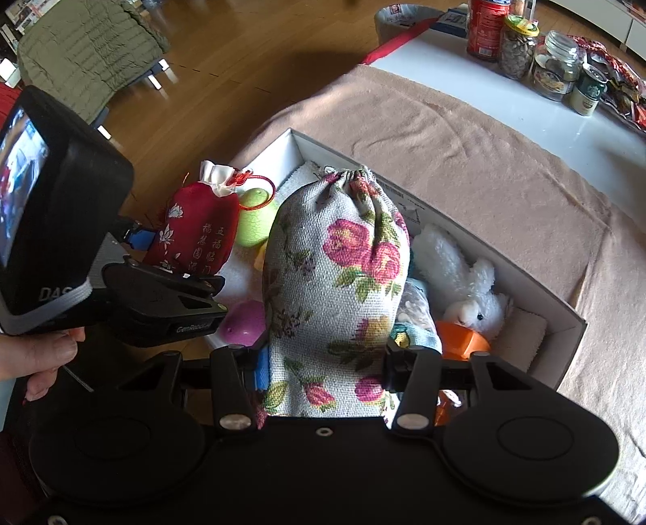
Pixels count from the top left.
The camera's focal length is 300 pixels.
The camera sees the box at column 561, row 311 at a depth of 7.1 inches.
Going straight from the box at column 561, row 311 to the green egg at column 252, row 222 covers 10.9 inches.
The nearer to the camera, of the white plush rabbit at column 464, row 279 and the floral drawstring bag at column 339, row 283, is the floral drawstring bag.
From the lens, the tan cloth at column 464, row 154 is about 14.3 inches away.
